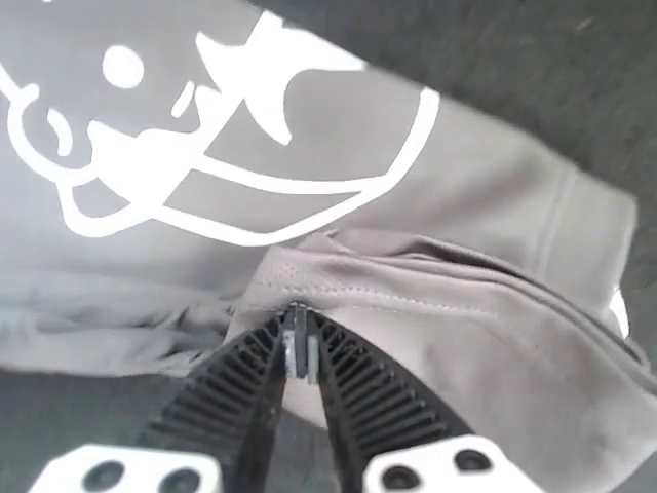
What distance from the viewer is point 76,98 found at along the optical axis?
0.150 metres

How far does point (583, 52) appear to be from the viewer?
16.2cm

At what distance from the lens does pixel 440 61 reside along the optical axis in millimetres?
163

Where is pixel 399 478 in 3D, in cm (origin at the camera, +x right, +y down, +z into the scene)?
(1.2, 3.8, 7.5)

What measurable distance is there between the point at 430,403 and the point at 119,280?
4.66 inches

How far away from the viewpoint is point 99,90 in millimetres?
154

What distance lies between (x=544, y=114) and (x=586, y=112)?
0.015 metres

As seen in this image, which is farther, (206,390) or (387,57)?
(387,57)

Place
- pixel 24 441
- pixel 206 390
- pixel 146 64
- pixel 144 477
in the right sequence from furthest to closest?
pixel 24 441 → pixel 146 64 → pixel 206 390 → pixel 144 477

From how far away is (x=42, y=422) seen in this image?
20.1 centimetres

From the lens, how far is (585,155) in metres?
0.175

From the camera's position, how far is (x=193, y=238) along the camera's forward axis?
16.2 cm

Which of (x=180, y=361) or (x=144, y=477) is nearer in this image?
(x=144, y=477)

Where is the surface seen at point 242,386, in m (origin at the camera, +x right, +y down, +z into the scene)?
(-0.017, 0.030, 0.096)

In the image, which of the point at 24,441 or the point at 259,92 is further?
the point at 24,441

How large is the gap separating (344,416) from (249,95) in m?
0.112

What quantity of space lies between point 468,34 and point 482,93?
2.1 centimetres

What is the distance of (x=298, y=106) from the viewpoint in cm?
16.0

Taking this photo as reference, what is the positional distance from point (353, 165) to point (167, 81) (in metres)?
0.069

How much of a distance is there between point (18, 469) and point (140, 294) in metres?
0.122

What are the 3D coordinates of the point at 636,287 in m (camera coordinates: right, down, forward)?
(0.129, 0.019, 0.192)

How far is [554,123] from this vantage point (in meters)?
0.171

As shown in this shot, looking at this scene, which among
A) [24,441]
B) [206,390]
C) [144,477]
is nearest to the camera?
[144,477]
